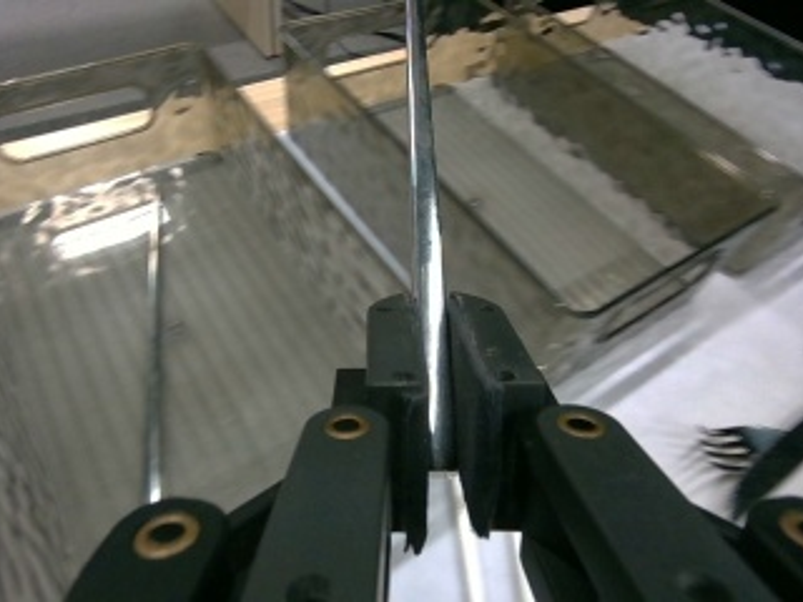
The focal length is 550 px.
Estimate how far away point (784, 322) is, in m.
0.33
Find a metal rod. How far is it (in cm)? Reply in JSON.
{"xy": [154, 374], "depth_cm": 26.1}
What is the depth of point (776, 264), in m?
0.36
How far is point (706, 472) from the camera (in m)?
0.26
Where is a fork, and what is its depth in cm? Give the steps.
Location: (731, 445)
Edges: (701, 448), (769, 448)
Apparent span = 769 - 701 = 68 px
True span ~ 3.2 cm
Depth = focal length * true span / apparent span = 550 * 3.2 / 68 = 25.9 cm
